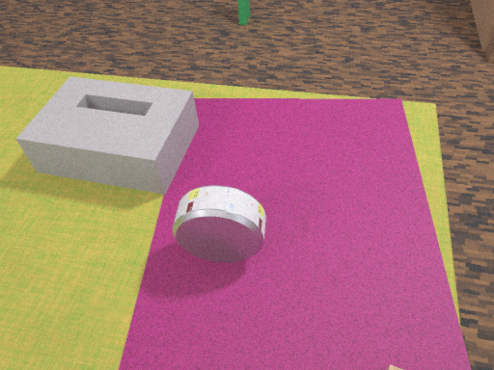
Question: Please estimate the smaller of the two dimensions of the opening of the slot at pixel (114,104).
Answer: around 24 millimeters

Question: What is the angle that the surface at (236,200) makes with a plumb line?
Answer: around 64°

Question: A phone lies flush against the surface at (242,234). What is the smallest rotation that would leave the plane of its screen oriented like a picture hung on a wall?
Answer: around 0°

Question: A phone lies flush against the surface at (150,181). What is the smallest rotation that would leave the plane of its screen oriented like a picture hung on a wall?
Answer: around 0°

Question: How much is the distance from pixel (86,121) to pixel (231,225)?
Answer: around 237 millimeters

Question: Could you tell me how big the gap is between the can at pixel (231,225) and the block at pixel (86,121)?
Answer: around 65 millimeters

